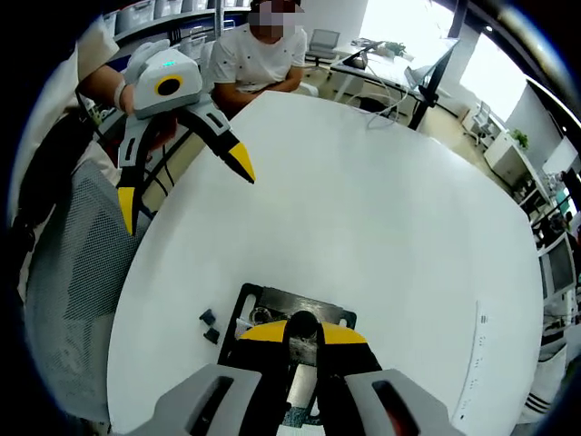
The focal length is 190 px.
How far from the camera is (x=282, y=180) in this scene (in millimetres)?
285

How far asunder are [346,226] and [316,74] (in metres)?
3.316

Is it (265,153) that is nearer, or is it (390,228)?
(390,228)

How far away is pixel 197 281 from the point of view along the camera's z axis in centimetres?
20.3

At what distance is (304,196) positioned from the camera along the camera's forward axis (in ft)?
0.897

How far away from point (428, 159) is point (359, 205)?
27.5 cm

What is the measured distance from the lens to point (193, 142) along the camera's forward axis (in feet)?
4.479

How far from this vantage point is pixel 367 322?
0.197 m

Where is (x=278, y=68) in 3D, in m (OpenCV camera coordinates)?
(-0.090, -0.698, 0.615)

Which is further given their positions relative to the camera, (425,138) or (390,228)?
(425,138)

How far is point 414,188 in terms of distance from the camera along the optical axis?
309 mm

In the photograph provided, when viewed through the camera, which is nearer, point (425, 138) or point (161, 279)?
point (161, 279)

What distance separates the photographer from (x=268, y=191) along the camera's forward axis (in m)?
0.273

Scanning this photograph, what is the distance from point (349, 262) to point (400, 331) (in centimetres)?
11.5

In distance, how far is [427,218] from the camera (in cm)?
27.8

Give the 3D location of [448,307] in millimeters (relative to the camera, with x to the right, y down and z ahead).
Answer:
(226, 117, 206)

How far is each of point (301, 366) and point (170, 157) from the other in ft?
5.564

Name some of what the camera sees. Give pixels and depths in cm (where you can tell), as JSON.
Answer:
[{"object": "seated person", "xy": [259, 54]}, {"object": "vise", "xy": [264, 301], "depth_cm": 16.3}, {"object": "dark rubber stopper", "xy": [301, 323], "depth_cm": 10.6}]
